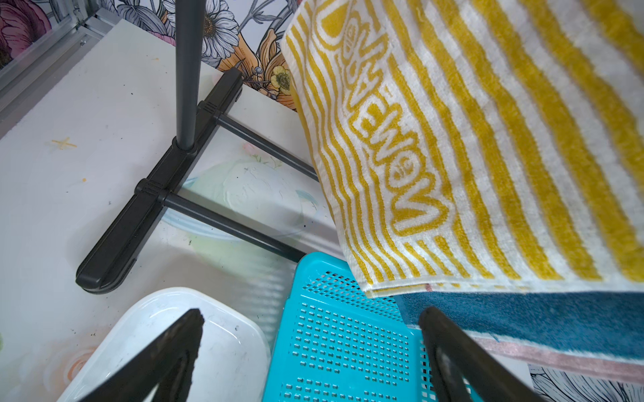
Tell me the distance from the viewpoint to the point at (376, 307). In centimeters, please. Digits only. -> 39.1
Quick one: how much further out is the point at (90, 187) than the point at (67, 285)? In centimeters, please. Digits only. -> 4.0
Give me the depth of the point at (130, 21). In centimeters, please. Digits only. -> 42.1
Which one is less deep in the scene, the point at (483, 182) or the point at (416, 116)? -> point at (483, 182)
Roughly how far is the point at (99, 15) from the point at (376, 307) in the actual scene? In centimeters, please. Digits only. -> 68.4
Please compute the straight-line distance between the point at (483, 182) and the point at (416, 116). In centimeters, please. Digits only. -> 4.9
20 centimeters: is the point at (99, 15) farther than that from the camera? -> Yes
